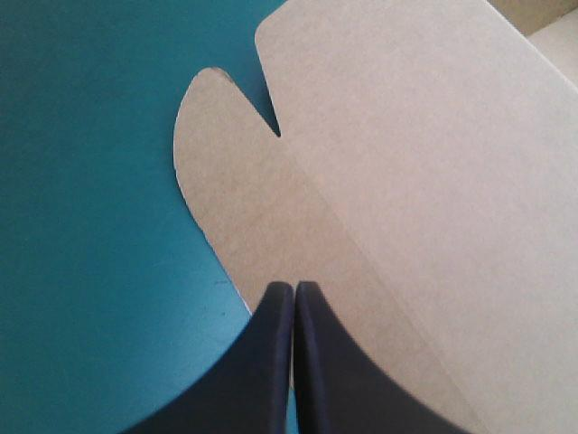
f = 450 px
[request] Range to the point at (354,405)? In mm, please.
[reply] 67 mm.
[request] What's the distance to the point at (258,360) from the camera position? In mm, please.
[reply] 80 mm.
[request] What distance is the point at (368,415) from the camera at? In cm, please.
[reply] 6.3 cm.
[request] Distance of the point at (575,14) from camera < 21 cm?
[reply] Nope.
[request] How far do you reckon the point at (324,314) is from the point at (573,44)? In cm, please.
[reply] 45.7 cm.
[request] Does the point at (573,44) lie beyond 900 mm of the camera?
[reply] Nope.
